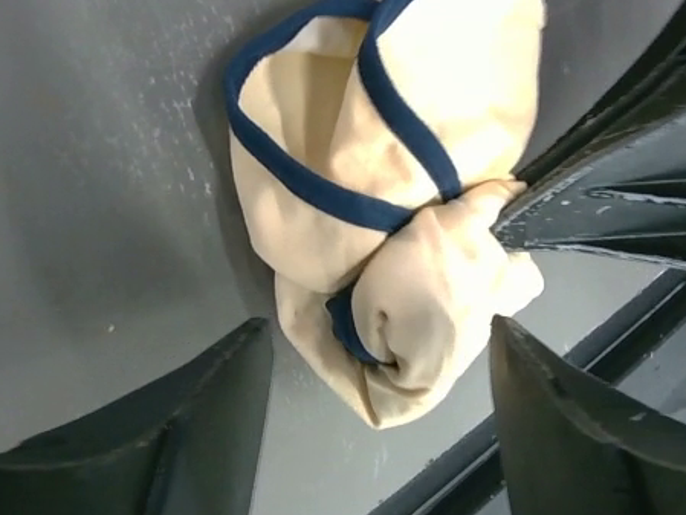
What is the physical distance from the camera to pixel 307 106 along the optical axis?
0.150m

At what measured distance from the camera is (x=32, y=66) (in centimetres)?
12.4

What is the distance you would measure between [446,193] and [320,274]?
0.042 meters

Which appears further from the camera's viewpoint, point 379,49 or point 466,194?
point 466,194

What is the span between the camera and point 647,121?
0.158 m

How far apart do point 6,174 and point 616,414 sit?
12.3 centimetres

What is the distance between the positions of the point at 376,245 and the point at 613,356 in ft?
0.679

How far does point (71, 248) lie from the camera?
13.6cm

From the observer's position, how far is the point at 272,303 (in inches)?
6.70

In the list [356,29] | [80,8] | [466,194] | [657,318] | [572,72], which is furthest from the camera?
[657,318]

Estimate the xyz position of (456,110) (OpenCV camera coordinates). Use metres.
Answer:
(0.031, -0.040, 0.160)

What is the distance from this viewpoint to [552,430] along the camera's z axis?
0.092 metres

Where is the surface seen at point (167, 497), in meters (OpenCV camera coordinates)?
(-0.023, 0.032, 0.080)

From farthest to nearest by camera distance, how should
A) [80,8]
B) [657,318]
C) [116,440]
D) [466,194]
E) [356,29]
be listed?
[657,318] > [466,194] > [356,29] > [80,8] > [116,440]

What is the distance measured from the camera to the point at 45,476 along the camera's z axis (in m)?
0.053

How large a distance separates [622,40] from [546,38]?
50mm

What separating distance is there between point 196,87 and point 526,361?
9.8cm

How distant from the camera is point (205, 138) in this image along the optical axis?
148 millimetres

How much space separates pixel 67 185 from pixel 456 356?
0.101m

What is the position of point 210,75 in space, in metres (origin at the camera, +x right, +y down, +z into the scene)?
(-0.032, -0.044, 0.145)

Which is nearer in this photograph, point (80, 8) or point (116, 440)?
point (116, 440)

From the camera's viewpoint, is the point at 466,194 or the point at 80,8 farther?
the point at 466,194

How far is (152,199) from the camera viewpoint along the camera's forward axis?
0.473 ft
